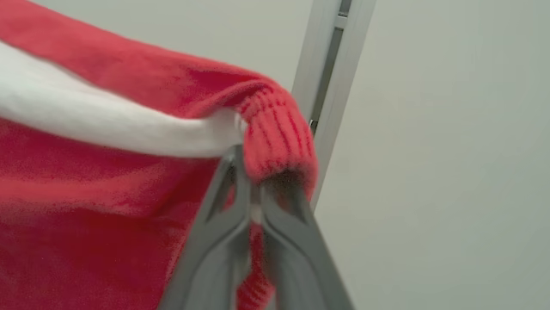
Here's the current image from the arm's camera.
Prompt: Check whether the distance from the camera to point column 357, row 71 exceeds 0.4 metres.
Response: Yes.

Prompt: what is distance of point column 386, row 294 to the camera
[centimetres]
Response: I'd say 64.8 centimetres.

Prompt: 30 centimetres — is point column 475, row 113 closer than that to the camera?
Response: No.

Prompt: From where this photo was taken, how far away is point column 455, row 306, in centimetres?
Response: Maybe 61.7 centimetres.

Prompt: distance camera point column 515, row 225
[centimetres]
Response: It's 57.6 centimetres away.

